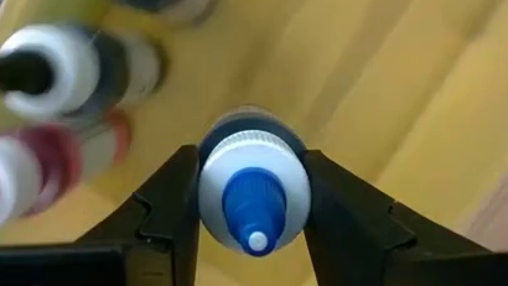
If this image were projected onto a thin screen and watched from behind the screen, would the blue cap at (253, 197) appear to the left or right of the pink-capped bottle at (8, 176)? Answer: left
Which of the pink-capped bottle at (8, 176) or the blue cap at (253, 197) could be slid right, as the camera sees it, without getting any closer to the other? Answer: the blue cap
